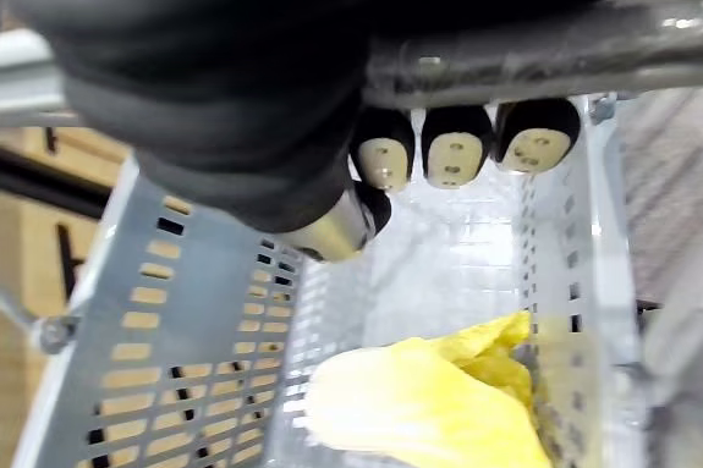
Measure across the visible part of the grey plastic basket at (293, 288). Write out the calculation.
Actual size ≈ 26.2 cm
Endpoints: (78, 288), (631, 288)
Size in the image = 631 - 78 = 553 px
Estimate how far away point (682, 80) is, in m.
0.061
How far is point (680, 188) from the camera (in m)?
0.526
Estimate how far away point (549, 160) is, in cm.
9.5
